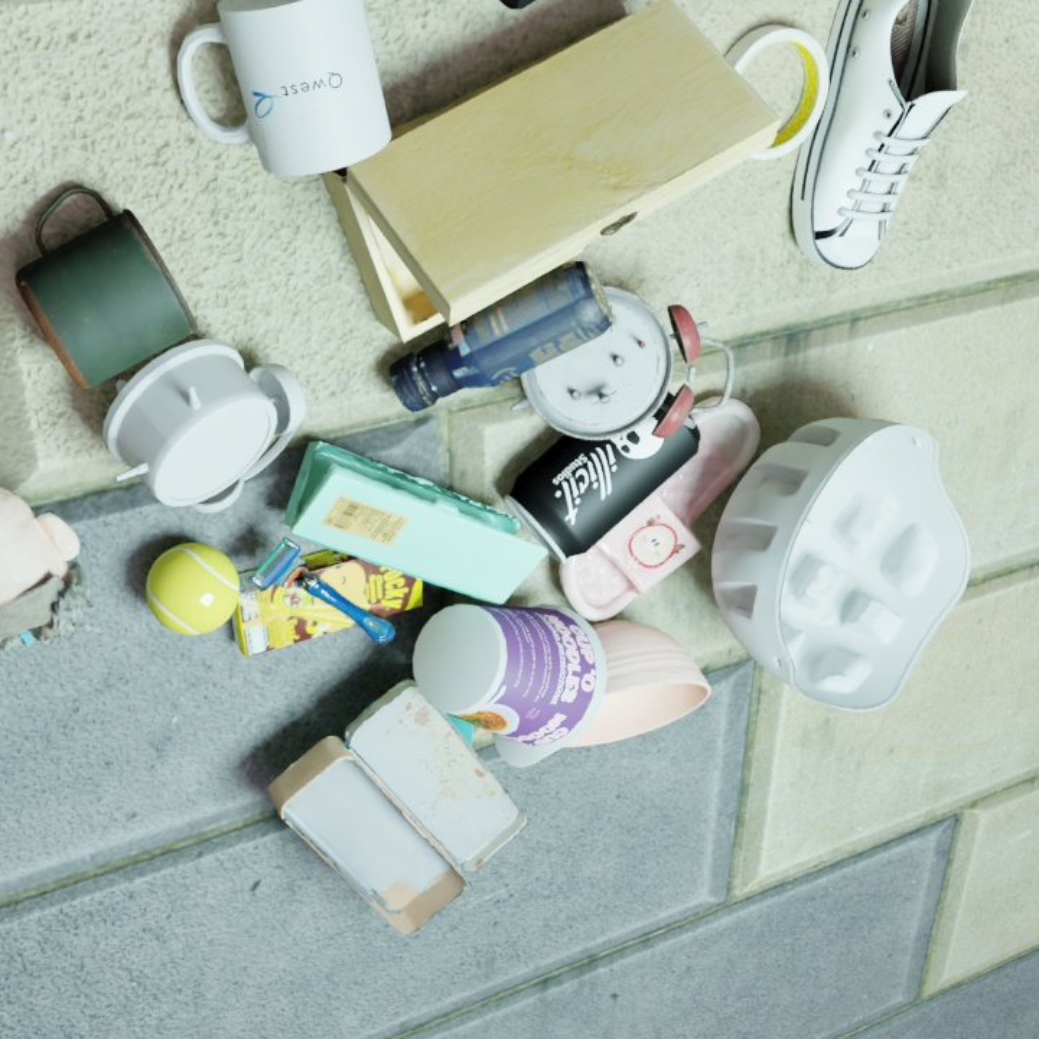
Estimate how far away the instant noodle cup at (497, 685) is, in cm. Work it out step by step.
Endpoints: (413, 679), (607, 679)
Actual span ≈ 15.1 cm
Apparent span = 607 - 413 = 194 px
Focal length ≈ 1320 px
Distance from the camera = focal length * actual span / apparent span = 1320 * 15.1 / 194 = 102.7 cm
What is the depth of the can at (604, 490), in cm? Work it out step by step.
Endpoints: (548, 547), (690, 421)
Actual span ≈ 14.8 cm
Apparent span = sqrt((690 - 548)^2 + (547 - 421)^2) = 190 px
Distance from the camera = focal length * actual span / apparent span = 1320 * 14.8 / 190 = 102.8 cm
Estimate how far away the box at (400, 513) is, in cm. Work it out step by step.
Endpoints: (294, 486), (538, 566)
Actual span ≈ 18.7 cm
Apparent span = sqrt((538 - 294)^2 + (566 - 486)^2) = 257 px
Distance from the camera = focal length * actual span / apparent span = 1320 * 18.7 / 257 = 96.0 cm
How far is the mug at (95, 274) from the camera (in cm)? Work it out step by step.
Endpoints: (56, 196), (147, 362)
Actual span ≈ 11.5 cm
Apparent span = sqrt((147 - 56)^2 + (362 - 196)^2) = 189 px
Distance from the camera = focal length * actual span / apparent span = 1320 * 11.5 / 189 = 80.3 cm
